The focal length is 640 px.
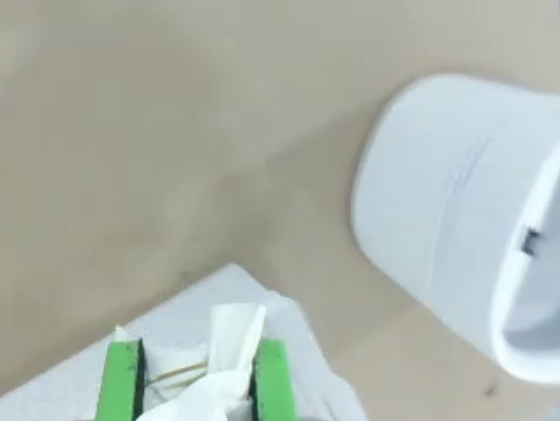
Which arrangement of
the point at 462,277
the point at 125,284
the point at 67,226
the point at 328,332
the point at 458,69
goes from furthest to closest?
the point at 328,332
the point at 458,69
the point at 125,284
the point at 67,226
the point at 462,277

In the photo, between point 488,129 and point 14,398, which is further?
point 14,398

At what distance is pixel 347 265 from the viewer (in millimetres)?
394

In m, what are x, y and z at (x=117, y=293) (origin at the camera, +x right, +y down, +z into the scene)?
(-0.089, 0.046, 0.344)

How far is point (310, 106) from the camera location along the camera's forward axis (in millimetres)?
351

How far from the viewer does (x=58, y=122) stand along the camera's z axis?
303 mm

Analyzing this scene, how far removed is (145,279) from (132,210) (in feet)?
0.135

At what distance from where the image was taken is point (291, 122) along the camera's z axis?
1.148 feet

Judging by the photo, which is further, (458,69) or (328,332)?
(328,332)

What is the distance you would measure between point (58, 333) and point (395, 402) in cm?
24.7

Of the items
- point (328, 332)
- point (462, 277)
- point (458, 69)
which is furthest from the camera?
point (328, 332)

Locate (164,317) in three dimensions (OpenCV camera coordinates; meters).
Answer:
(-0.062, 0.059, 0.341)

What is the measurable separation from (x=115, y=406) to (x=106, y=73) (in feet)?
0.735

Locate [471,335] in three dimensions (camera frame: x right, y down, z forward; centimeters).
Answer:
(9.2, 5.9, 29.3)

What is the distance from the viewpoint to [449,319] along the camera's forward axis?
309 mm

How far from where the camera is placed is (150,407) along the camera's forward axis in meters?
0.126

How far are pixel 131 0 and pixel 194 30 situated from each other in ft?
0.118

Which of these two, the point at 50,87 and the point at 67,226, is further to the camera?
the point at 67,226

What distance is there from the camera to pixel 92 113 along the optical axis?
12.15 inches

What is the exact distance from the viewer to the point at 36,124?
0.981ft

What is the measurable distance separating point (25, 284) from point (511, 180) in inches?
9.78

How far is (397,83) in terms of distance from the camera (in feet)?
1.203

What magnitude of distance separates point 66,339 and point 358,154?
0.198m
